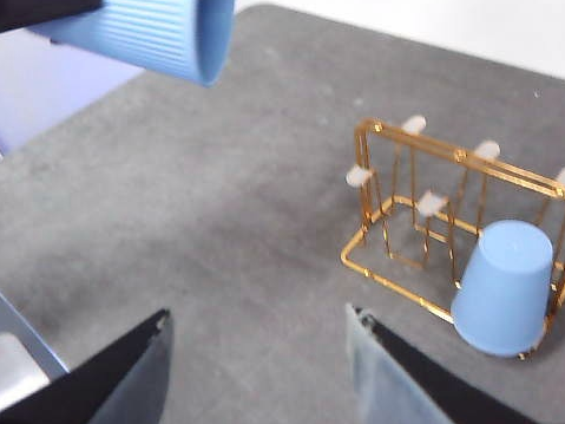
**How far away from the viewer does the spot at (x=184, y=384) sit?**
~56.4 cm

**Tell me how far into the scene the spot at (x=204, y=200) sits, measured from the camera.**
~75.5 cm

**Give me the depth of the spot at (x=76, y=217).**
~76.8 cm

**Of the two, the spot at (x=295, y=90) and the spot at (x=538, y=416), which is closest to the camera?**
The spot at (x=538, y=416)

